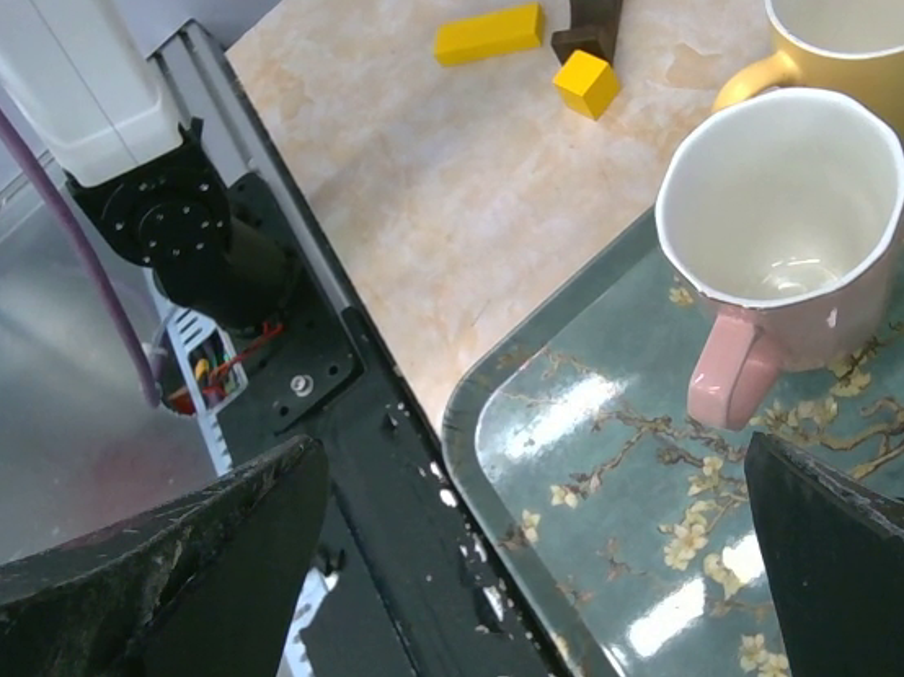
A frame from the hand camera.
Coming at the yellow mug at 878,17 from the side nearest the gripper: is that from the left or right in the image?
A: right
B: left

B

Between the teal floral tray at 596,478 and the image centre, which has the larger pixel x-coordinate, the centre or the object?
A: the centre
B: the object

B

